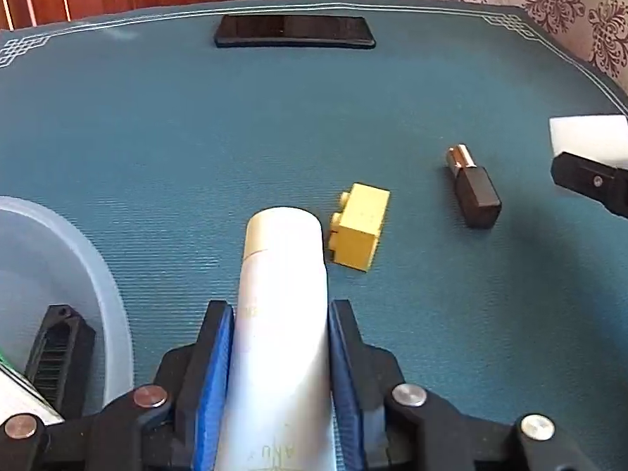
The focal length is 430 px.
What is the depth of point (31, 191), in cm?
26.9
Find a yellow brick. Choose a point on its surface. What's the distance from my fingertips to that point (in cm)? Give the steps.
Where the fingertips would meet: at (276, 315), depth: about 13.1 cm
Yellow brick: at (357, 225), depth: about 20.5 cm
Forward = object depth - fingertip depth = 20.5 - 13.1 = 7.4 cm
Right of the fingertips: about 3.9 cm
Down from the fingertips: about -2.4 cm
Straight-line distance = sqrt(forward^2 + right^2 + down^2) = sqrt(7.4^2 + 3.9^2 + (-2.4)^2) = 8.7 cm
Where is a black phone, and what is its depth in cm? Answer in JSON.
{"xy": [236, 28], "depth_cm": 43.1}
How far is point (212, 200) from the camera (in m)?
0.261
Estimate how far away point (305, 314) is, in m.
0.109
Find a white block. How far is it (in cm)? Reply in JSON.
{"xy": [603, 139], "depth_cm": 19.4}
